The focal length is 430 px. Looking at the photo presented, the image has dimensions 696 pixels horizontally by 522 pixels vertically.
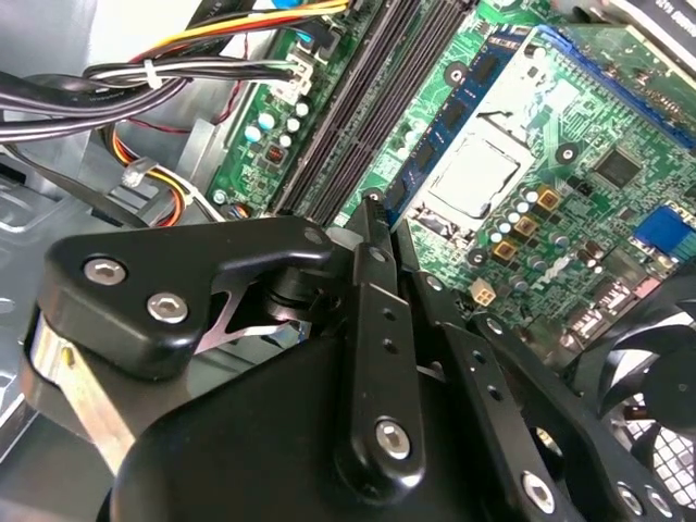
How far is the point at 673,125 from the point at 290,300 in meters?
0.203

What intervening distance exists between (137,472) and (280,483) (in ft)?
0.061

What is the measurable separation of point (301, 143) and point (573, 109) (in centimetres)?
13.9

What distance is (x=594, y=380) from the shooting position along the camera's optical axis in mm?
221

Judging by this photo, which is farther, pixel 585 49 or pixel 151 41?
pixel 151 41

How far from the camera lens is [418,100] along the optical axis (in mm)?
214

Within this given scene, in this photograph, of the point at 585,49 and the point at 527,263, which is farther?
the point at 527,263

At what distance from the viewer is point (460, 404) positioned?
0.278 feet

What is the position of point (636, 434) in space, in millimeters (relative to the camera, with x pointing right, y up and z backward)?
(134, -82, -196)

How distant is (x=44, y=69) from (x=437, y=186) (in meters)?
0.216

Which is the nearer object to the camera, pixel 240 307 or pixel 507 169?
pixel 240 307

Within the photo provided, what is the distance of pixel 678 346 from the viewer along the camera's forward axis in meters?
0.192

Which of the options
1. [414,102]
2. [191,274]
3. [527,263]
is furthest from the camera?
[527,263]

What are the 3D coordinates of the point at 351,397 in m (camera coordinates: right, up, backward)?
(0.001, -0.023, -0.070)

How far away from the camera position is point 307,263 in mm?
111

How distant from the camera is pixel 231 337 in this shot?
10.5 centimetres

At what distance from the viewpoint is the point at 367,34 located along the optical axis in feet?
0.637

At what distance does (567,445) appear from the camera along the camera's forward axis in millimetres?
94

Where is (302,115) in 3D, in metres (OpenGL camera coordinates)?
(-0.021, 0.068, -0.208)

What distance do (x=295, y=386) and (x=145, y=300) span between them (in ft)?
0.098

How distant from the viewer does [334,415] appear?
0.243 feet

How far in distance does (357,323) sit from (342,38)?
0.520 feet

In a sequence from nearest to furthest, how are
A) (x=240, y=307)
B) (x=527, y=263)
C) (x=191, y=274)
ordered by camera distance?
(x=191, y=274), (x=240, y=307), (x=527, y=263)
